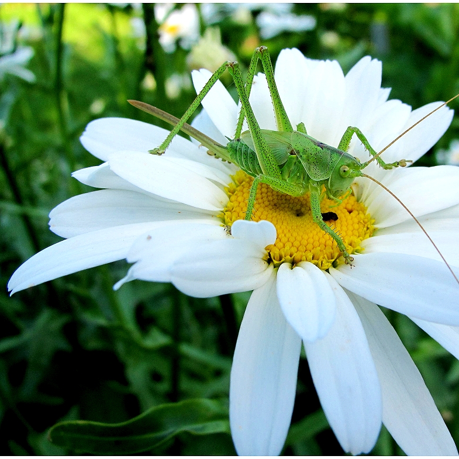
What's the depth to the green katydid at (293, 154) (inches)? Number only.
4.2
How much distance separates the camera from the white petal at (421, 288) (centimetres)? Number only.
7.9
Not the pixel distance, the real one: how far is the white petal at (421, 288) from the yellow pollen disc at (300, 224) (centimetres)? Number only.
2.6
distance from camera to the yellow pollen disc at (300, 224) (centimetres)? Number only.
9.8
